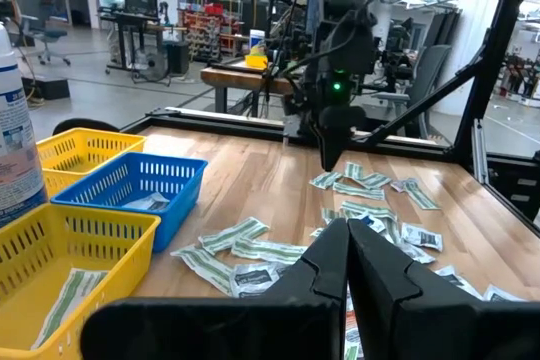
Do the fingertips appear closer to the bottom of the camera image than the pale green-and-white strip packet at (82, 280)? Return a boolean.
false
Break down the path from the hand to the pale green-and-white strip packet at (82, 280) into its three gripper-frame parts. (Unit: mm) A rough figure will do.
left 225mm, then down 128mm, then forward 147mm
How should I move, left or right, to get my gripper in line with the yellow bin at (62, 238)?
left
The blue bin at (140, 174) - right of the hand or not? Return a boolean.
false
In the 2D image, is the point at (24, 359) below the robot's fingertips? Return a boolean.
true
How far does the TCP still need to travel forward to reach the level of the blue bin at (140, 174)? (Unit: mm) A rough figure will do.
roughly 331mm
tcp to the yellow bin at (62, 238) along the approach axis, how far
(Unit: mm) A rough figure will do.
roughly 181mm
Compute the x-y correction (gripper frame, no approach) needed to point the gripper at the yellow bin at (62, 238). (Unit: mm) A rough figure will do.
left 262mm, then down 104mm
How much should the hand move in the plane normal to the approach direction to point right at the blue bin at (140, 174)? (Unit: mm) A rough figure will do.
left 259mm, then down 87mm
